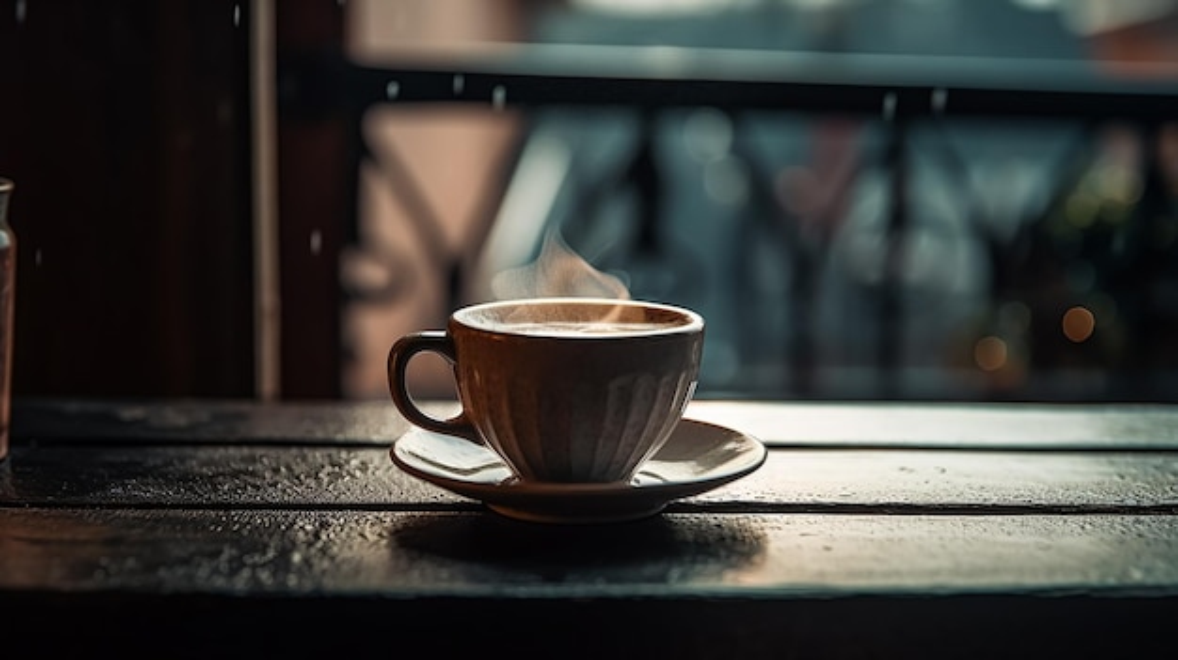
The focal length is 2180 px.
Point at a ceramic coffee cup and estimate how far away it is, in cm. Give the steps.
Position in the image: (561, 382)
Edges: (392, 382), (693, 382)
Size in pixels = 693 − 392 = 301 px
Physical size ≈ 11.4 cm
Distance = focal length × physical size / size in pixels = 2180 × 11.4 / 301 = 82.6 cm
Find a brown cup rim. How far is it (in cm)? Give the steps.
Position in the image: (580, 301)
Edges: (450, 316), (702, 318)
Size in pixels = √((702 − 450)² + (318 − 316)²) = 252 px
Physical size ≈ 9.8 cm
Distance = focal length × physical size / size in pixels = 2180 × 9.8 / 252 = 84.8 cm
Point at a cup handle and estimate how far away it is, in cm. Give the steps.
Position in the image: (401, 386)
Edges: (405, 335), (448, 435)
Size in pixels = √((448 − 405)² + (435 − 335)²) = 109 px
Physical size ≈ 4.2 cm
Distance = focal length × physical size / size in pixels = 2180 × 4.2 / 109 = 84.0 cm
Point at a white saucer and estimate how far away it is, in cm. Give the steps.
Position in the image: (586, 502)
Edges: (401, 469), (763, 461)
Size in pixels = √((763 − 401)² + (469 − 461)²) = 362 px
Physical size ≈ 14.2 cm
Distance = focal length × physical size / size in pixels = 2180 × 14.2 / 362 = 85.5 cm
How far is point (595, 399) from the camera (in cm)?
81.5
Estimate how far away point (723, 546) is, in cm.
81.6
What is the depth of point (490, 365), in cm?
82.0
